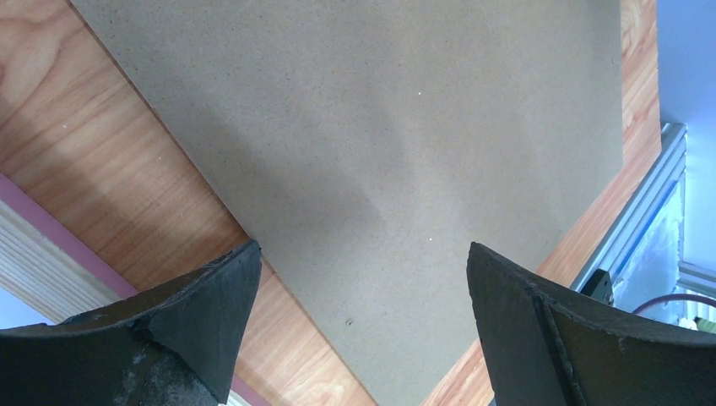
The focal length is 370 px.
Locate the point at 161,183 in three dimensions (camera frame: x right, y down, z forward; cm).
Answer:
(-7.0, -0.8, 12.6)

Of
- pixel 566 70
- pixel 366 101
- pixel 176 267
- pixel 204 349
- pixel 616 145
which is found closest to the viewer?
pixel 204 349

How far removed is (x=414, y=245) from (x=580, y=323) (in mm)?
135

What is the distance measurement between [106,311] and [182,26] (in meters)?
0.091

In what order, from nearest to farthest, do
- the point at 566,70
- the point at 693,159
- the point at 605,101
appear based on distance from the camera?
the point at 566,70 → the point at 605,101 → the point at 693,159

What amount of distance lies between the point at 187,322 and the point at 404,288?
0.143 m

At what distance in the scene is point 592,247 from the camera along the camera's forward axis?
35.7cm

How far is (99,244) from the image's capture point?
0.120 metres

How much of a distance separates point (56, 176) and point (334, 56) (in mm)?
105

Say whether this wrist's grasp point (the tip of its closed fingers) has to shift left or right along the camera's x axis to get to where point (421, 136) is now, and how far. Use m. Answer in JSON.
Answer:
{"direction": "right", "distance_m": 0.031}

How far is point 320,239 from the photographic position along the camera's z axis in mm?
170

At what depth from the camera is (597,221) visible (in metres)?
0.348

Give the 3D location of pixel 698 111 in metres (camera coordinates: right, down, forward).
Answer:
(0.382, -0.109, 0.413)

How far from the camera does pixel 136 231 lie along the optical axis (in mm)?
125

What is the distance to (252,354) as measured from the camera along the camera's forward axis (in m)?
0.165

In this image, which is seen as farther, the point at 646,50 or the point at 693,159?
the point at 693,159

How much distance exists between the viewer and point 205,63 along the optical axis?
0.124 metres

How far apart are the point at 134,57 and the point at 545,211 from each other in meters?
0.280

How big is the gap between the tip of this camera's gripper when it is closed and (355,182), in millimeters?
38

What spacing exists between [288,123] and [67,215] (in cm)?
8.0

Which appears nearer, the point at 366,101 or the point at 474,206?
the point at 366,101

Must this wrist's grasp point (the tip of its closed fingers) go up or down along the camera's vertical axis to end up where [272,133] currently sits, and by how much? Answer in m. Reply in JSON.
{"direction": "up", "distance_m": 0.046}

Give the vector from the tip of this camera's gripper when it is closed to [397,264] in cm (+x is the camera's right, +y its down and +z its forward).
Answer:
(2.0, 1.5, 5.4)

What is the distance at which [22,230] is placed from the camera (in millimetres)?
107

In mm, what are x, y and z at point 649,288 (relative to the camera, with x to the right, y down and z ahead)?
(397, 115, 503)

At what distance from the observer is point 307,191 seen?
160 millimetres

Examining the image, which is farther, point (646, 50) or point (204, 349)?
point (646, 50)
